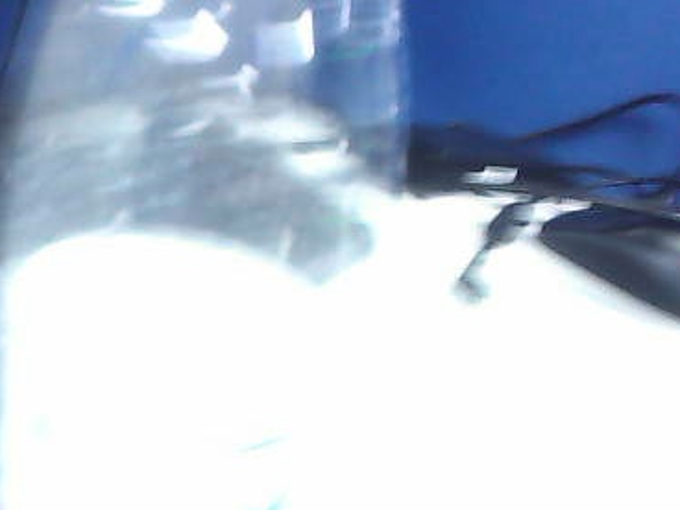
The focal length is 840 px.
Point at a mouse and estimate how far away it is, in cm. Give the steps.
Location: (677, 270)
Endpoints: (631, 294), (661, 226)
Size in pixels = sqrt((661 - 631)**2 + (294 - 226)**2) = 74 px
True size ~ 3.9 cm
Depth = focal length * true size / size in pixels = 840 * 3.9 / 74 = 44.3 cm
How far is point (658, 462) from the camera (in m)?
0.337
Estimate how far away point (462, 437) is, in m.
0.333
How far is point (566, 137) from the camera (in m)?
0.663
